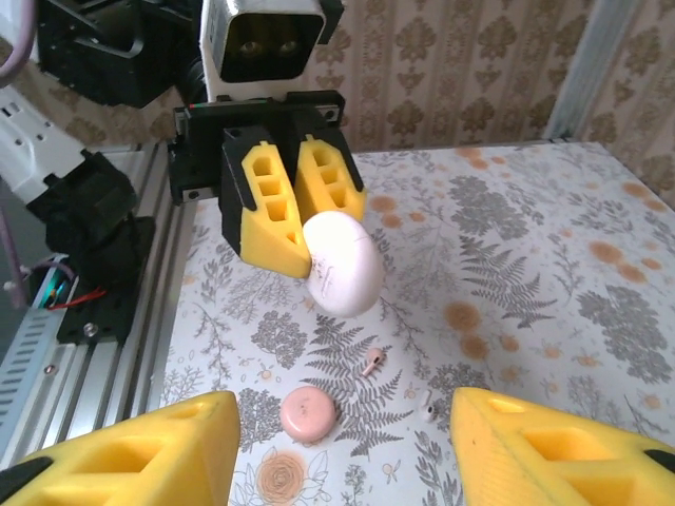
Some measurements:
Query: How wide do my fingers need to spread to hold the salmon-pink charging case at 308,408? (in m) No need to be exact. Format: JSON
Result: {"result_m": 0.05}
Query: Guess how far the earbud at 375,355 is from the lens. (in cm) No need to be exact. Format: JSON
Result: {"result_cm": 42}
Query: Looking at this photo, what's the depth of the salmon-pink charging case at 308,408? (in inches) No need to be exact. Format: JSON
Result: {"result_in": 14}
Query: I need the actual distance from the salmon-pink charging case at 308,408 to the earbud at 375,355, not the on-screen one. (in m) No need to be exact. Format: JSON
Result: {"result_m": 0.09}
